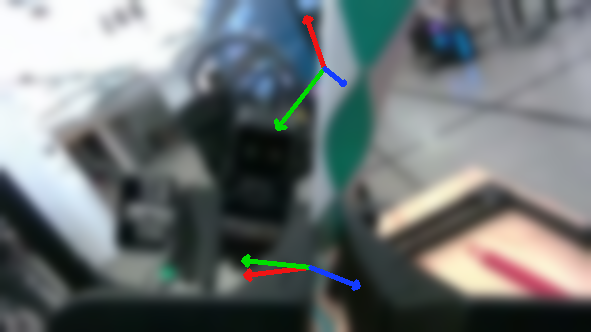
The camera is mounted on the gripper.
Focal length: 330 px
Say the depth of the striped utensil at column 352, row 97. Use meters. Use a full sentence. The z-distance from the camera to the striped utensil at column 352, row 97 is 0.06 metres.
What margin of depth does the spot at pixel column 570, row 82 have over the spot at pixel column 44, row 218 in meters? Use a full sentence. Relative to the spot at pixel column 44, row 218, the spot at pixel column 570, row 82 is further back by 2.15 metres.
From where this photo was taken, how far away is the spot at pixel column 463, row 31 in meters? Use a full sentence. Measured from the camera, the spot at pixel column 463, row 31 is 4.27 metres away.
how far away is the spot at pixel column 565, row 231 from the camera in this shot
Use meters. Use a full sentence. The distance between the lens and the spot at pixel column 565, row 231 is 0.49 metres.
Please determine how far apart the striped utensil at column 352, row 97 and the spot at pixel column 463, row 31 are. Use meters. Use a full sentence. A string stretched from the striped utensil at column 352, row 97 to the spot at pixel column 463, row 31 would measure 5.02 metres.
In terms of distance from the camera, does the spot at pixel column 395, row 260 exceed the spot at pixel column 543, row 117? nope
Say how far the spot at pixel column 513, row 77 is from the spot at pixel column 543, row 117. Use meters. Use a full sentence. From the spot at pixel column 513, row 77 to the spot at pixel column 543, row 117 it is 1.05 metres.
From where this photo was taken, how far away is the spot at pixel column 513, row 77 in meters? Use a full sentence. In this image, the depth of the spot at pixel column 513, row 77 is roughly 3.29 metres.
